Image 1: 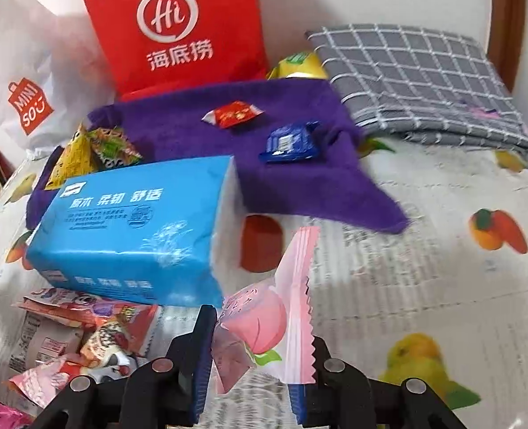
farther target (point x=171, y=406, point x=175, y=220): Point x=175, y=220
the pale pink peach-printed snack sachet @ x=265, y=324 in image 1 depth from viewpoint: 7.8 centimeters
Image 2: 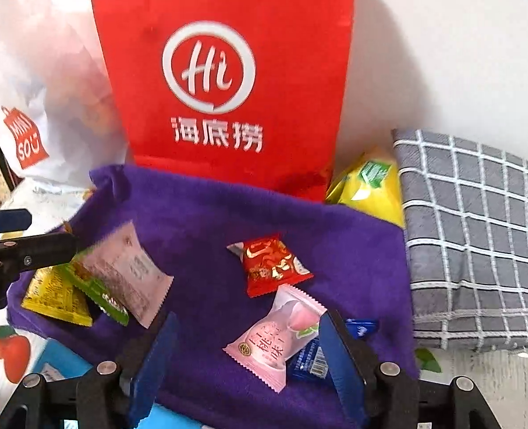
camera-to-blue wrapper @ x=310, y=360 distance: 17.6 centimeters
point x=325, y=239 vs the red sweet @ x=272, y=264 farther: Point x=325, y=239
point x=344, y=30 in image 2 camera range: 15.8 centimeters
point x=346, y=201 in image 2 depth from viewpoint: 27.1 centimeters
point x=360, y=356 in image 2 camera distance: 7.4 centimeters
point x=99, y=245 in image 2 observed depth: 19.3 centimeters
